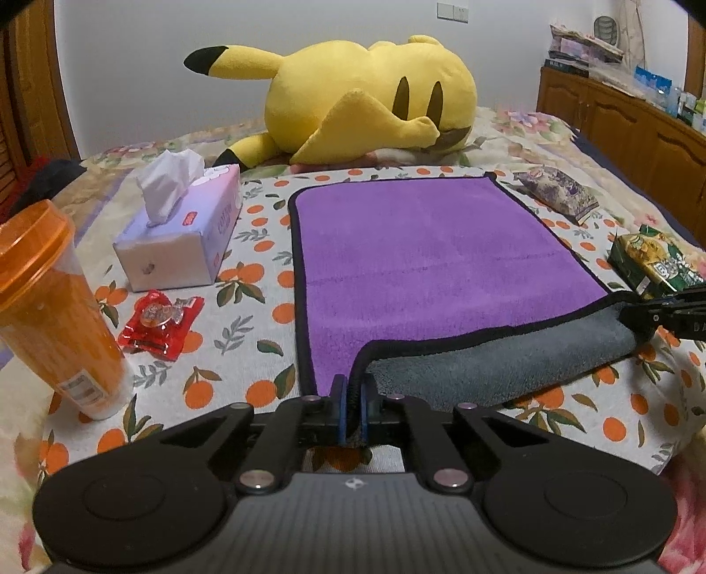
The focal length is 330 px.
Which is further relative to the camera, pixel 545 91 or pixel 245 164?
pixel 545 91

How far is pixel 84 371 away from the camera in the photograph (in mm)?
142

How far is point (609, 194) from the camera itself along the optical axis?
0.496 m

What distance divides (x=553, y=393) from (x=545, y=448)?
0.499 feet

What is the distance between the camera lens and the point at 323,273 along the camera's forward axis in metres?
0.269

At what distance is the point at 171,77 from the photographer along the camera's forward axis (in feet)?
3.477

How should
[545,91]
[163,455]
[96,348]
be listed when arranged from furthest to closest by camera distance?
[545,91] > [96,348] > [163,455]

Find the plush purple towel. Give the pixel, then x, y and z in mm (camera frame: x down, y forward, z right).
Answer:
[433,247], at (-54, 298, 72)

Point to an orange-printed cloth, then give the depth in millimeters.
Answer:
[247,282], 266 millimeters

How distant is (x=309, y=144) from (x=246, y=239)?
0.726 feet

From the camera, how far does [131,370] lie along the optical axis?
0.632 feet

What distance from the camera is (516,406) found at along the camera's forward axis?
0.599 ft

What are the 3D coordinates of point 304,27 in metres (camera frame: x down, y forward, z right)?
(-1.234, 1.059, -0.226)

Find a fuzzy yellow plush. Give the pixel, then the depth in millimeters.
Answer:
(366, 97), 380 millimeters

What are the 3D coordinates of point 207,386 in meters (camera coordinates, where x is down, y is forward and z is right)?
(0.053, 0.194, -0.096)

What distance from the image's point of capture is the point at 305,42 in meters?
1.114

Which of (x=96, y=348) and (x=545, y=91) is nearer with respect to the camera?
(x=96, y=348)

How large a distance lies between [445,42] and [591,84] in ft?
2.487

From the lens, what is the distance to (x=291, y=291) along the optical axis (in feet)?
0.850

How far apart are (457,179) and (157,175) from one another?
376 mm
